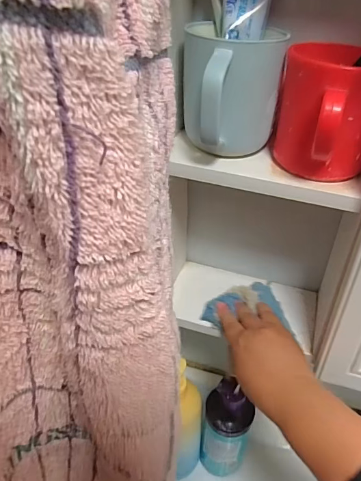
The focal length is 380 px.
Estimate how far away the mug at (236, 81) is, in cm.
33.2
